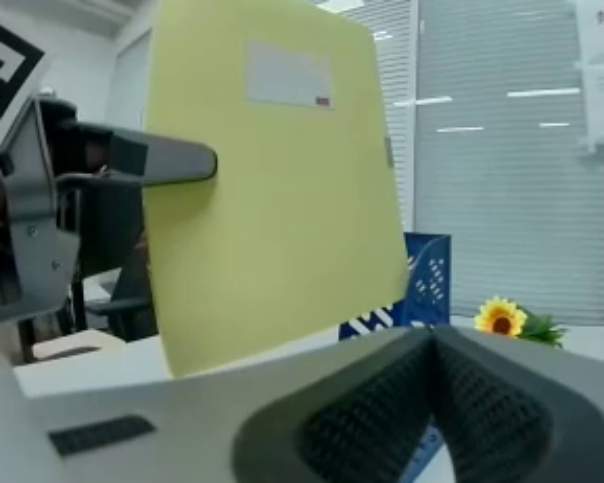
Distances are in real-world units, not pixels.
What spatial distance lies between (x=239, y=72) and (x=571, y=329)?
0.885m

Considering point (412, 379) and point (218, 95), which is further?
point (218, 95)

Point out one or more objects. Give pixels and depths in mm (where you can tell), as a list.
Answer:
- folder [276,172]: 262 mm
- file holder [425,264]

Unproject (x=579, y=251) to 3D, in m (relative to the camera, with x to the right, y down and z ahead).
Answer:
(0.700, 0.064, 0.611)

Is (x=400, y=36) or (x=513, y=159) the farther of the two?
(x=400, y=36)

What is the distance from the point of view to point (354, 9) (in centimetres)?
101.0

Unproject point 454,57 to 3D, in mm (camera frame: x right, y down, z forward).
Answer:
(434, -561, 769)

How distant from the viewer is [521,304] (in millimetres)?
738

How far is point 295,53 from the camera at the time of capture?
0.263m

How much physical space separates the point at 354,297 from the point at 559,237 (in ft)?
2.312

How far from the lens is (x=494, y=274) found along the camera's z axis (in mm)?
782

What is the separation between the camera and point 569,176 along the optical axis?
1.971 feet

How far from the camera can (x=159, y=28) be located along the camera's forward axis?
0.715ft

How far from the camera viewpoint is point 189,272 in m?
0.234

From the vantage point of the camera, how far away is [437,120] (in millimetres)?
836

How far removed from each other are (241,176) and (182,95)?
0.075 meters

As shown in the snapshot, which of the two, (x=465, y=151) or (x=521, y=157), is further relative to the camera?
(x=465, y=151)

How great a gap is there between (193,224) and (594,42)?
0.989m
